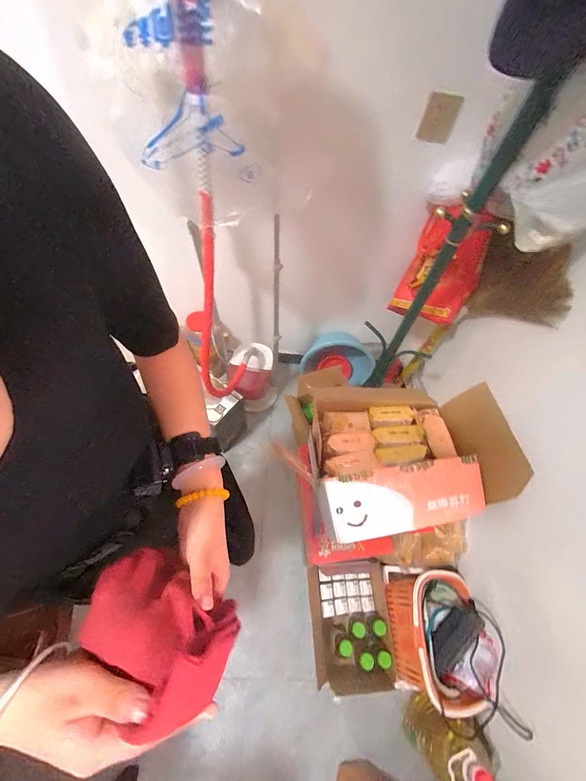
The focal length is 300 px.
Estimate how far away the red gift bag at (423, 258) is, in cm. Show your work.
Opposite edges: (454, 203), (403, 315)
Actual size ≈ 40.8 cm
Size in the image = √((454 - 403)² + (315 - 203)²) = 123 px
Depth = focal length · actual size / size in the image = 300 · 40.8 / 123 = 99.5 cm
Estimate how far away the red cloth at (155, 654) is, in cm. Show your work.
Opposite edges: (144, 547), (144, 744)
Actual size ≈ 17.0 cm
Size in the image = 744 - 547 = 197 px
Depth = focal length · actual size / size in the image = 300 · 17.0 / 197 = 25.9 cm
